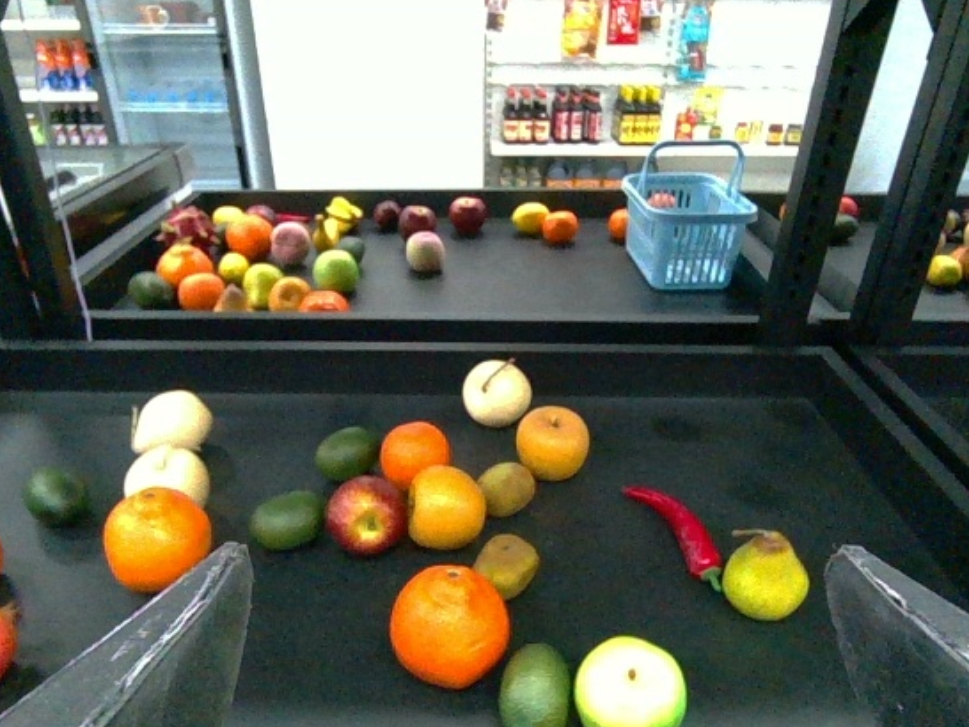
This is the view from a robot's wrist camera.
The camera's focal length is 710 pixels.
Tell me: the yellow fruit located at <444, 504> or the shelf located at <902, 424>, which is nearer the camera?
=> The yellow fruit
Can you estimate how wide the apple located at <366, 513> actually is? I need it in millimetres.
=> Approx. 80 millimetres
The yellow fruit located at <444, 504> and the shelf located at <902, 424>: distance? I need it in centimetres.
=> Approx. 55.5 centimetres
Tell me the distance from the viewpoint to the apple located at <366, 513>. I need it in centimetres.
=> Approx. 71.8 centimetres
